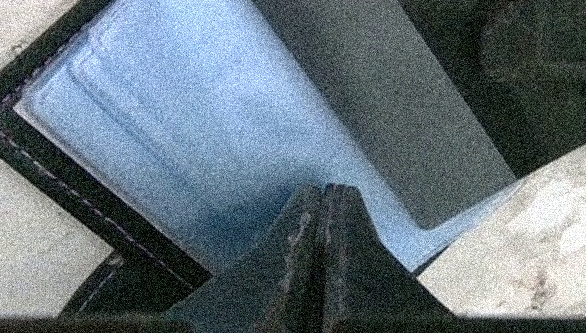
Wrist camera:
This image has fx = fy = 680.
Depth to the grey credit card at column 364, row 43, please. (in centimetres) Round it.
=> 14
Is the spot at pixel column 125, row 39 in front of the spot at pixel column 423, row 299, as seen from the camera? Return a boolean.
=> False
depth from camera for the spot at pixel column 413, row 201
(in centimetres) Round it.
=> 16
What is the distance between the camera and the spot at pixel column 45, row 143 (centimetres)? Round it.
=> 13
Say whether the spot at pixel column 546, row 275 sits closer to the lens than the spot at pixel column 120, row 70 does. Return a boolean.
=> False
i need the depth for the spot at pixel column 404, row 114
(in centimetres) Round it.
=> 15
